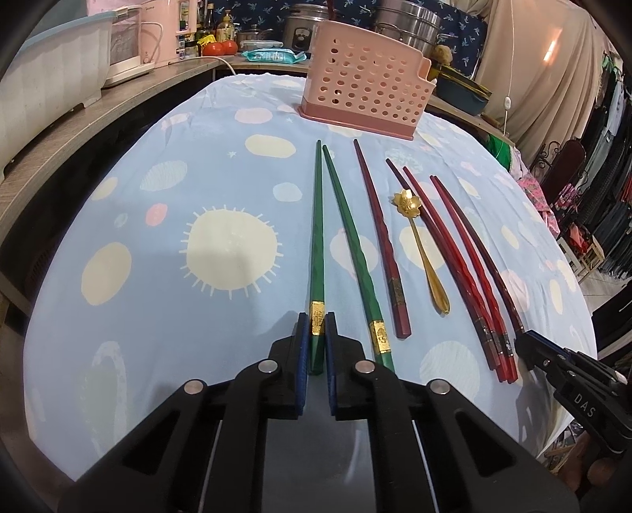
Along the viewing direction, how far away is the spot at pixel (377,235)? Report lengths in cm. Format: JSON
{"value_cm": 17.9}
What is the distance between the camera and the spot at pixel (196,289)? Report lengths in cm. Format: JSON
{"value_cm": 12.5}
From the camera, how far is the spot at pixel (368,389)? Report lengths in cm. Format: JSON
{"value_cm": 7.1}
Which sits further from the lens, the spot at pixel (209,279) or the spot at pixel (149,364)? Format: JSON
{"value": "spot at pixel (209,279)"}
